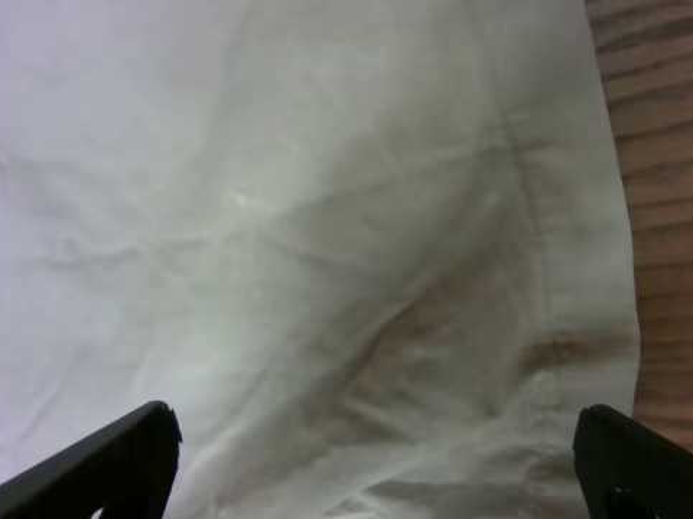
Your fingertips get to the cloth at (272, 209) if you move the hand 36 mm left, 20 mm up and 80 mm forward.
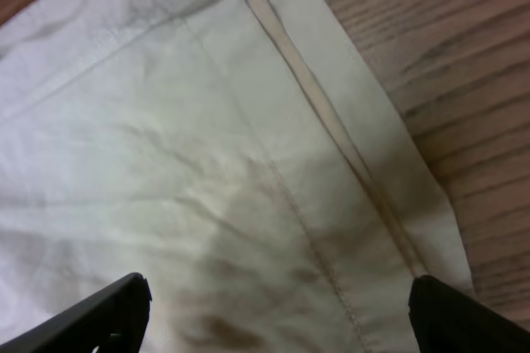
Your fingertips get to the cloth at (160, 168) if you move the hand 62 mm left, 5 mm up and 80 mm forward.
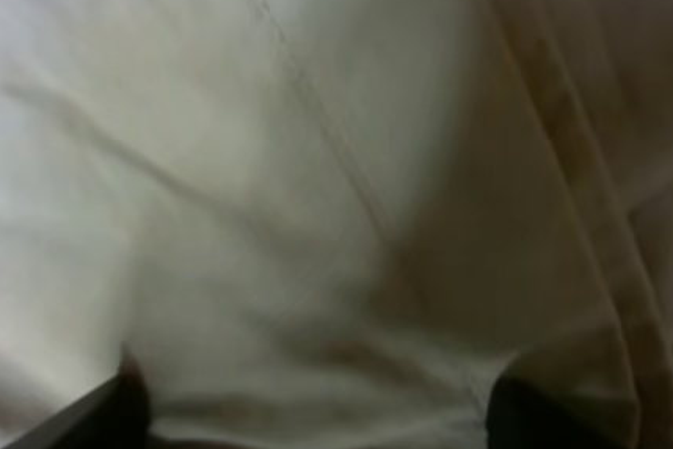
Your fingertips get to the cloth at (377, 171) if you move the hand 10 mm right, 45 mm up and 4 mm forward.
